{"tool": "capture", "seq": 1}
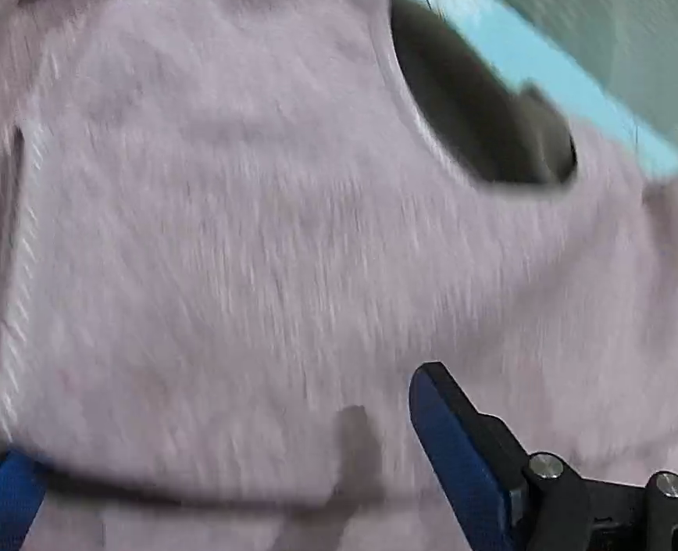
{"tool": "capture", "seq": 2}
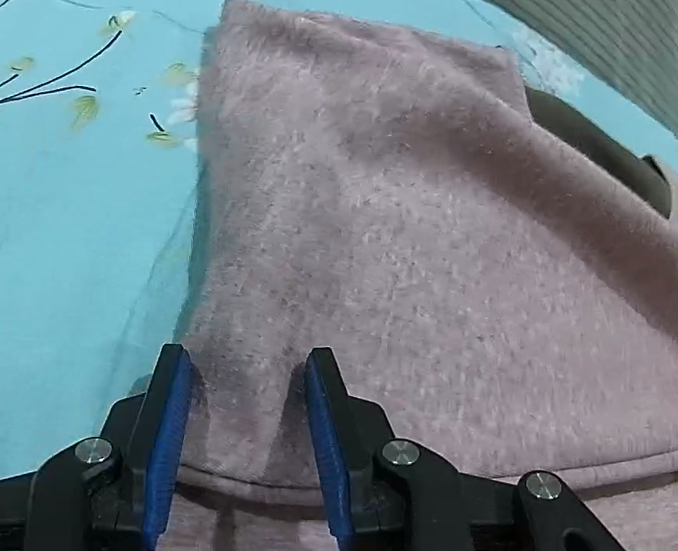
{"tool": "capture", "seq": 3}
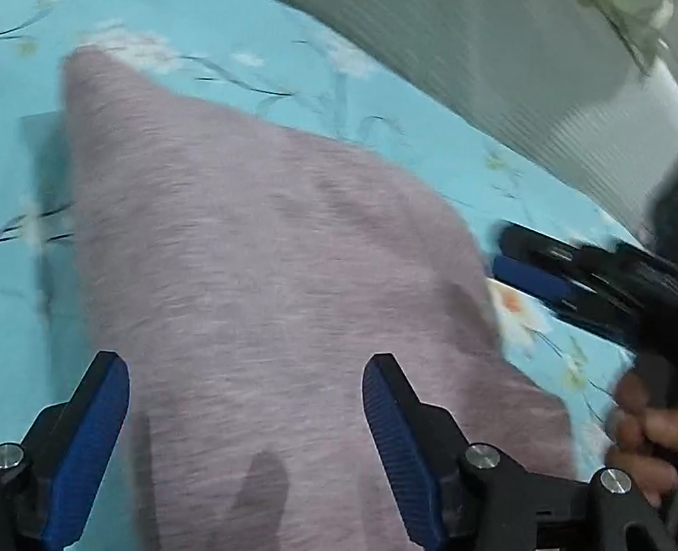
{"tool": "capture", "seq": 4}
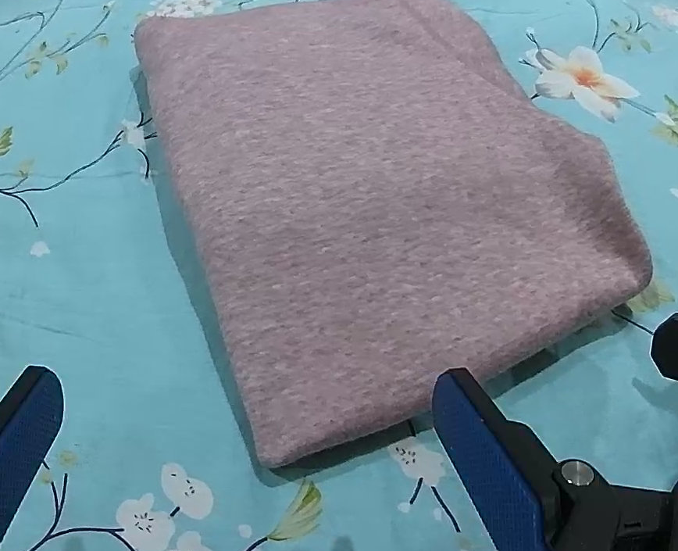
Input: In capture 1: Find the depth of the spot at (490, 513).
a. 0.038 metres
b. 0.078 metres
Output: b.
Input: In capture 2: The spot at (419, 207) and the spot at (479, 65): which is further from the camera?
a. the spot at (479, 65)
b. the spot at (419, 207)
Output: a.
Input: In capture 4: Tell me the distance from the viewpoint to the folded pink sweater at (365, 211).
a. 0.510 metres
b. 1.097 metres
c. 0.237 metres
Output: c.
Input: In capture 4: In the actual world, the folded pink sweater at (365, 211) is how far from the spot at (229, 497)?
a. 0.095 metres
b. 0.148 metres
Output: b.
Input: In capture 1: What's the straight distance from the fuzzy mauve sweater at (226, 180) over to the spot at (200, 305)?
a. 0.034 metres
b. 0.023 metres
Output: a.
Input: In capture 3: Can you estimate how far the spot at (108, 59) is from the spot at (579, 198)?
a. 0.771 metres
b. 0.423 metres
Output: a.
